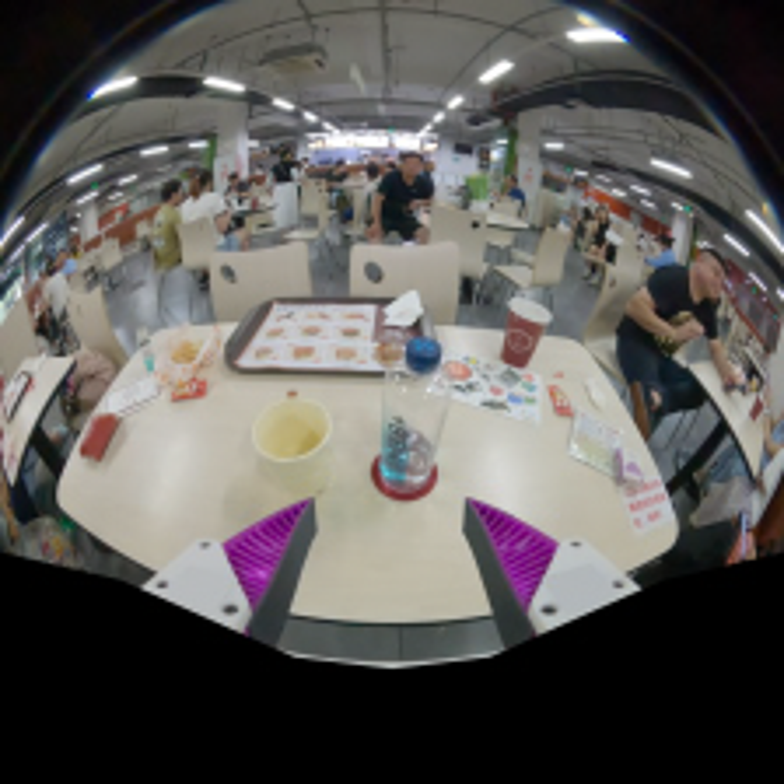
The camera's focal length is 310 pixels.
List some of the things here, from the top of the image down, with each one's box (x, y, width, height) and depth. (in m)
beige chair: [430, 206, 56, 95]; 1.605 m
beige chair: [178, 217, 39, 53]; 1.706 m
beige chair: [494, 228, 76, 80]; 1.635 m
beige chair: [350, 242, 112, 84]; 0.863 m
beige chair: [210, 242, 102, 80]; 0.837 m
crumpled white napkin: [385, 290, 39, 36]; 0.685 m
red paper cup: [500, 298, 53, 70]; 0.524 m
brown serving tray: [224, 298, 210, 80]; 0.649 m
colorful printed paper sheet: [238, 304, 144, 67]; 0.628 m
clear plastic bottle: [136, 326, 18, 48]; 0.498 m
clear plastic bottle: [378, 340, 74, 157]; 0.261 m
colorful printed paper sheet: [444, 354, 98, 70]; 0.542 m
red ketchup packet: [172, 378, 34, 24]; 0.492 m
colorful printed paper sheet: [570, 410, 53, 70]; 0.451 m

